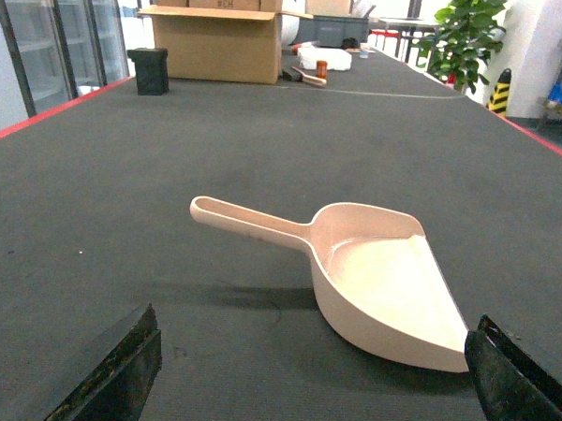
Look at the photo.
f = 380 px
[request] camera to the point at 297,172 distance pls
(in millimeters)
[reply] About 725 millimeters.
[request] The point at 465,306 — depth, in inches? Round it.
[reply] It's about 15 inches away.
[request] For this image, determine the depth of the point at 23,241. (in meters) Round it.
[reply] I'd estimate 0.49 meters.
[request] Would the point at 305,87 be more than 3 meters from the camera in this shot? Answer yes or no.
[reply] No.
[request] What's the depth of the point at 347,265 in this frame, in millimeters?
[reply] Its depth is about 439 millimeters.
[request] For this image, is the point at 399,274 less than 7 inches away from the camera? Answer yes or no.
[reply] No.
